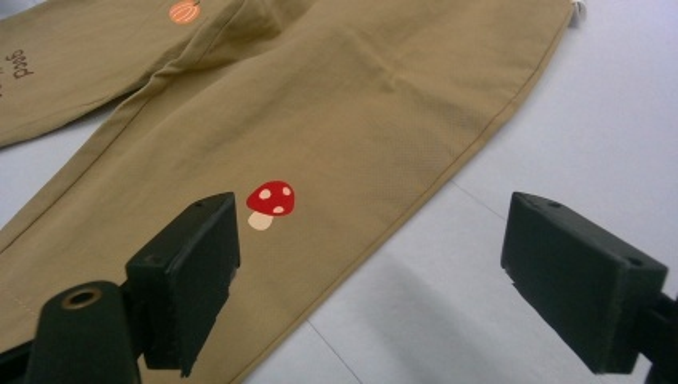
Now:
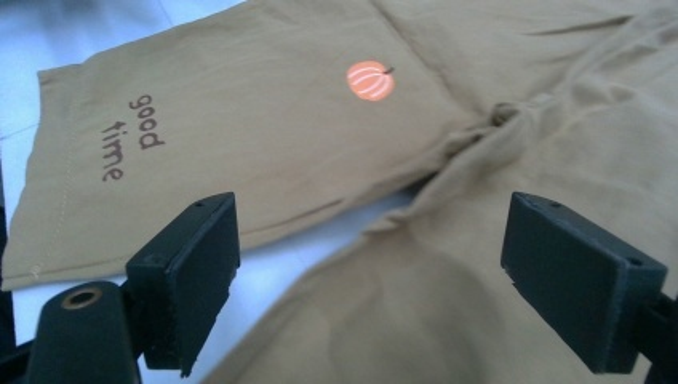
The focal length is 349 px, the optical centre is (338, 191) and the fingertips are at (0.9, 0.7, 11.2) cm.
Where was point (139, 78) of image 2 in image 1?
[13, 42]
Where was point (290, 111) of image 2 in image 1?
[127, 39]
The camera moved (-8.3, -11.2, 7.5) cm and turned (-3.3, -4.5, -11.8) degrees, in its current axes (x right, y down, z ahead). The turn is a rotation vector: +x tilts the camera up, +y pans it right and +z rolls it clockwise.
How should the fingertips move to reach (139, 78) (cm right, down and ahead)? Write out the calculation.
Match in image 1: (13, 42)
Lens distortion: small
With the camera's turn undone = (13, 42) rotated by (3.3, 4.5, 11.8) degrees = (89, -31)
Shift in y = -31 - 78 = -109 px
Pixels from centre = -31 - 191 = -222 px
Depth = (focal length * move down - pixels from centre * move ahead) / shift = (349 * (-11.2) - (-222) * 7.5) / (-109) = (-3908.8 - (-1665)) / (-109) = -2243.8 / (-109) = 20.6 cm
Right of the camera = (x - centre x) * depth / focal length = (139 - 338) * 20.6 / 349 = -11.7 cm
Down from the camera = (y - centre y) * depth / focal length = (78 - 191) * 20.6 / 349 = -6.7 cm
From the fingertips = (right, down, depth) - fingertips = (-11.7, -6.7, 20.6) - (0.9, 0.7, 11.2) = (-12.6, -7.4, 9.4) cm
Between the fingers? no
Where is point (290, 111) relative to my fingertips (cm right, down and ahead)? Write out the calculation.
Match in image 1: (127, 39)
Lens distortion: small
With the camera's turn undone = (127, 39) rotated by (3.3, 4.5, 11.8) degrees = (194, -16)
Shift in y = -16 - 111 = -127 px
Pixels from centre = -16 - 191 = -207 px
Depth = (focal length * move down - pixels from centre * move ahead) / shift = (349 * (-11.2) - (-207) * 7.5) / (-127) = (-3908.8 - (-1552.5)) / (-127) = -2356.3 / (-127) = 18.6 cm
Right of the camera = (x - centre x) * depth / focal length = (290 - 338) * 18.6 / 349 = -2.6 cm
Down from the camera = (y - centre y) * depth / focal length = (111 - 191) * 18.6 / 349 = -4.3 cm
From the fingertips = (right, down, depth) - fingertips = (-2.6, -4.3, 18.6) - (0.9, 0.7, 11.2) = (-3.5, -5.0, 7.4) cm
Between the fingers? no
